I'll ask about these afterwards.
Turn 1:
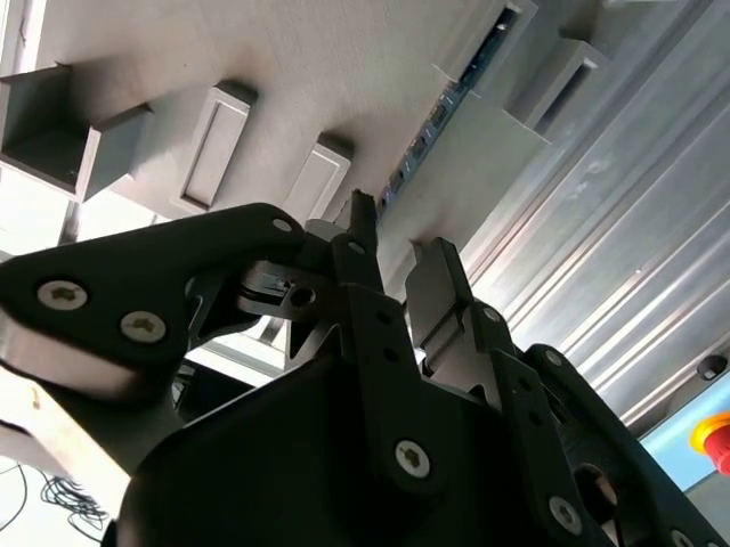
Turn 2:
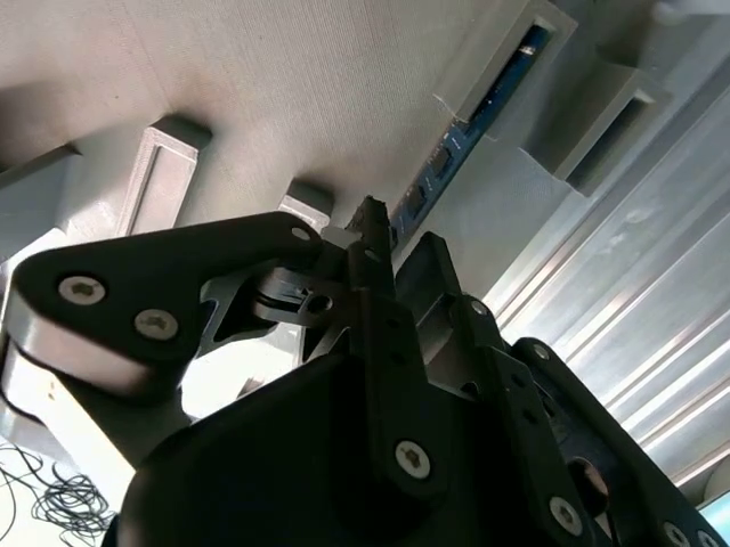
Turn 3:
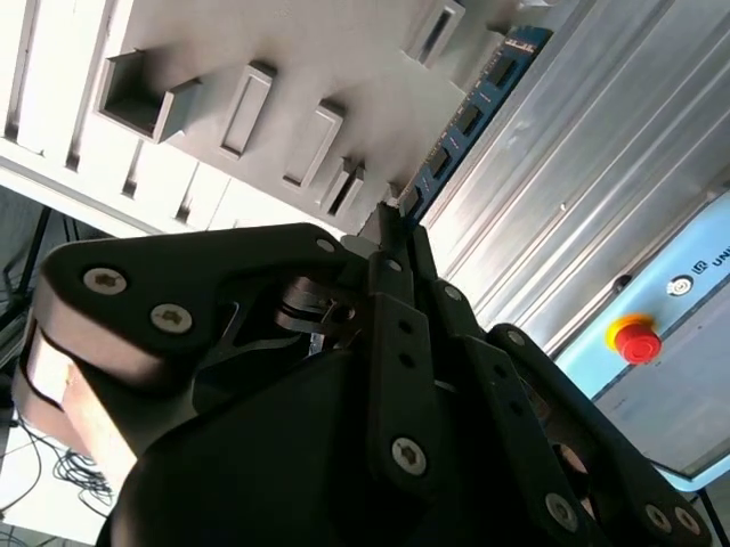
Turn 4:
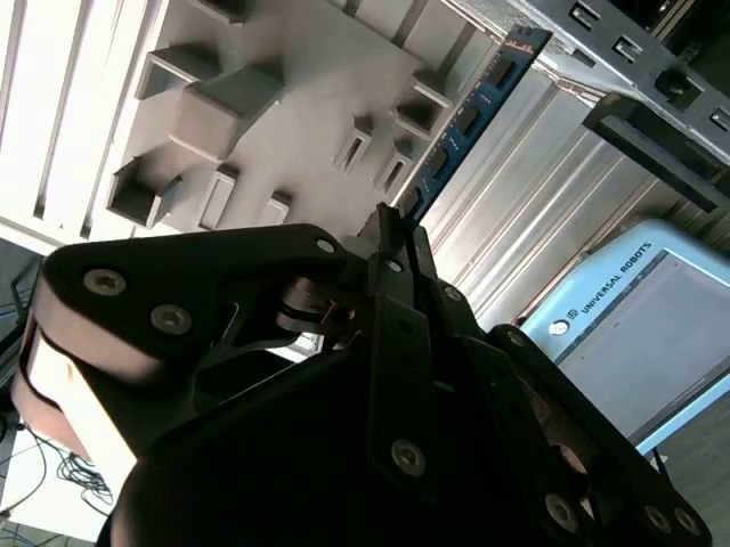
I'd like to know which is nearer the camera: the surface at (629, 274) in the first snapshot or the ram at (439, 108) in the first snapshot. the ram at (439, 108) in the first snapshot
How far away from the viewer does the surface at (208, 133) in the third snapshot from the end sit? 0.152 metres
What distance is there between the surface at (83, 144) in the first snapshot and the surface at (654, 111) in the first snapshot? 0.255 metres
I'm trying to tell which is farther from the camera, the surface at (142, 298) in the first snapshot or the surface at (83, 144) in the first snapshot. the surface at (83, 144) in the first snapshot
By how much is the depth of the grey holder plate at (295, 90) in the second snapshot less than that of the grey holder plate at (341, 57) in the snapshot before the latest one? 0.122 metres
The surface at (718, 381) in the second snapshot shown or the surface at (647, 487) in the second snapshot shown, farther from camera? the surface at (718, 381) in the second snapshot shown
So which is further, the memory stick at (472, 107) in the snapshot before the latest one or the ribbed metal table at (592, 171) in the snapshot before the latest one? the ribbed metal table
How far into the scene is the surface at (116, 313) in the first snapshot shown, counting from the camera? 0.071 metres
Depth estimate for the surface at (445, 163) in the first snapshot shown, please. 0.208 metres
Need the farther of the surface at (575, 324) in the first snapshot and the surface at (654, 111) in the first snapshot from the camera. the surface at (575, 324) in the first snapshot
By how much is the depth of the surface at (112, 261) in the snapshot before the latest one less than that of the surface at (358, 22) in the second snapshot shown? 0.055 metres
